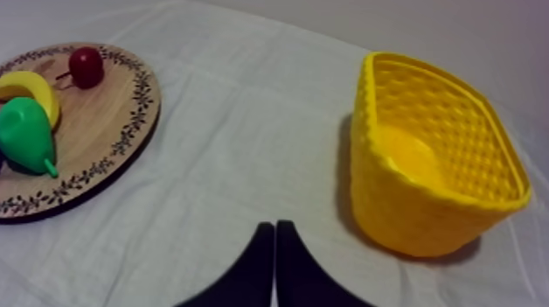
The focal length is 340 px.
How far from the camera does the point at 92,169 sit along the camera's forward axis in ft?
0.941

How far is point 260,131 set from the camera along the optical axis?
0.379 meters

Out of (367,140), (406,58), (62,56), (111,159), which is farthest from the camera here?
(62,56)

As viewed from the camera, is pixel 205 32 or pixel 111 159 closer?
pixel 111 159

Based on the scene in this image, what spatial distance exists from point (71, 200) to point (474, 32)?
0.648m

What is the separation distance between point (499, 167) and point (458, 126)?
0.096m

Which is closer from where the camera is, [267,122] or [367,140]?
[367,140]

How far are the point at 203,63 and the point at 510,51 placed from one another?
546 millimetres

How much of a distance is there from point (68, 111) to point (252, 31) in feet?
1.074

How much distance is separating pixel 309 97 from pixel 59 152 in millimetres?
312

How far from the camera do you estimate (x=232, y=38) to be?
20.26 inches

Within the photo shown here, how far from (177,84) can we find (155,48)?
98mm

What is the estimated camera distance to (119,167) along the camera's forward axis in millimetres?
292

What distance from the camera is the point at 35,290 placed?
8.05 inches

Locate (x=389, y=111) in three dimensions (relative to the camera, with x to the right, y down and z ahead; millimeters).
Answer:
(147, -54, 417)

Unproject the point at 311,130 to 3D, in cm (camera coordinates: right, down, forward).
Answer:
(4.4, -2.7, 39.8)

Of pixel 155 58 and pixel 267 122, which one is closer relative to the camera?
pixel 267 122

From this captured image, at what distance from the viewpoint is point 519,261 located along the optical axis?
31.5cm

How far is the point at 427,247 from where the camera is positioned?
275 millimetres

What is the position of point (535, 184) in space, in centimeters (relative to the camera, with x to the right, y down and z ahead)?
(41.2, 5.1, 42.1)

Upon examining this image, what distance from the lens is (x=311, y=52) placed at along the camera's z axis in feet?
1.752

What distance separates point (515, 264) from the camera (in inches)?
12.25

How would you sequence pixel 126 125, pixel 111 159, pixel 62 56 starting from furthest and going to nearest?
pixel 62 56 > pixel 126 125 > pixel 111 159
